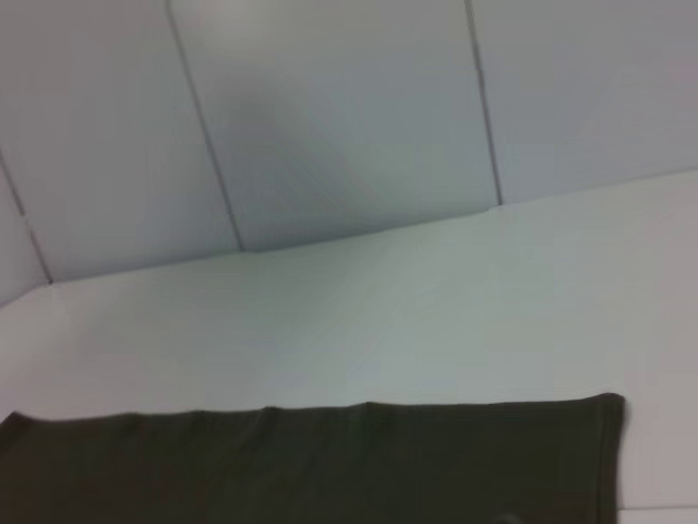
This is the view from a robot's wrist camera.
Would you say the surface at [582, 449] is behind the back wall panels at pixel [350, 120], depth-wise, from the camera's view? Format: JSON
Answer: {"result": false}
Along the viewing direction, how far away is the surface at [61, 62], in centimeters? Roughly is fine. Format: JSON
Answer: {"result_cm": 94}
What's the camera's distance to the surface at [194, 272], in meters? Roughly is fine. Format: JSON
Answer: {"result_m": 0.95}
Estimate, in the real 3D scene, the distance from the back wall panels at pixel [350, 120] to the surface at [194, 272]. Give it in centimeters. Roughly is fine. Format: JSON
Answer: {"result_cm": 31}
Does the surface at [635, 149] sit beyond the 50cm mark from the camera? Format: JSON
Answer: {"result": true}
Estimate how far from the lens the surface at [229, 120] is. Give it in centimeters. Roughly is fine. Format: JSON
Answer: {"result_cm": 90}
